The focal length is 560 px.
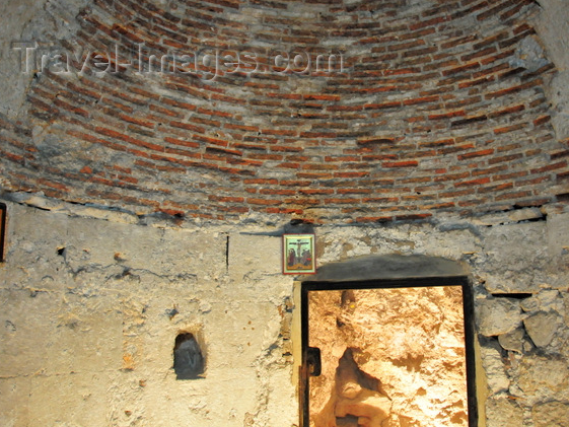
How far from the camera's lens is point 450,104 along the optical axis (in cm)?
449

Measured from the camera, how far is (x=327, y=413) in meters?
6.76

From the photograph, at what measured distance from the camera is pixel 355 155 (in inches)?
188

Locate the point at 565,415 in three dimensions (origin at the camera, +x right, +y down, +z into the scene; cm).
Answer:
(199, 143, 392)

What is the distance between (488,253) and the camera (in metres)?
4.40

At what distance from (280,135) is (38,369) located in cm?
253

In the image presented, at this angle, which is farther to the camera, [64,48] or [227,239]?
[227,239]

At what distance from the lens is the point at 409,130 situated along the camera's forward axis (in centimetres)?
466

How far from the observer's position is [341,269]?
4.74 meters

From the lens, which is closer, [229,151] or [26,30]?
[26,30]

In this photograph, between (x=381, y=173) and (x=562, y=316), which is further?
(x=381, y=173)

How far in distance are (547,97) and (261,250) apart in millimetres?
2533

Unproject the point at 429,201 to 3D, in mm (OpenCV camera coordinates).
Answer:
(1207, -101, 4629)

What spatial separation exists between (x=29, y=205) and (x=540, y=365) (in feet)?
12.4

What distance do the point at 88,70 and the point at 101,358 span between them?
2106 millimetres

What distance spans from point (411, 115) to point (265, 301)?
1.97 metres

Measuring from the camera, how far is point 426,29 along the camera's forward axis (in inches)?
176

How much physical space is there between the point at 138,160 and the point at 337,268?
1.84 meters

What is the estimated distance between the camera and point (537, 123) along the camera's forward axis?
13.6ft

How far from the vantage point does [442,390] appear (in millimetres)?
6813

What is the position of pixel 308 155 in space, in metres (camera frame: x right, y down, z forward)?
(0.21, -0.50, 4.81)
